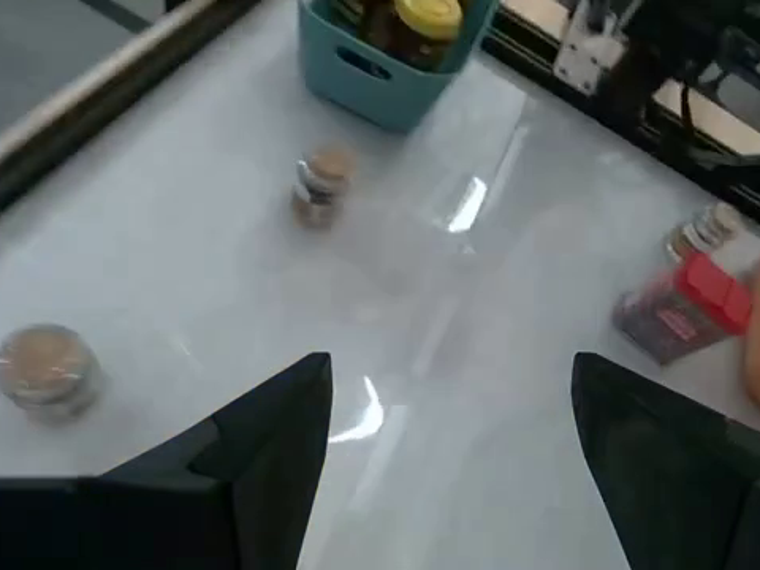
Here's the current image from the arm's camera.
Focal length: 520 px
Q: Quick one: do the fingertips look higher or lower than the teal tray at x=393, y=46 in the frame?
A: Lower.
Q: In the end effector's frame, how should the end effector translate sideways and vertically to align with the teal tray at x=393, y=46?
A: 0.025 m left / 0.099 m up.
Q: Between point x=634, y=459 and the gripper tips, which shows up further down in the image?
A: Point x=634, y=459.
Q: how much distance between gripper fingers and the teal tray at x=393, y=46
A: Approx. 0.366 m.
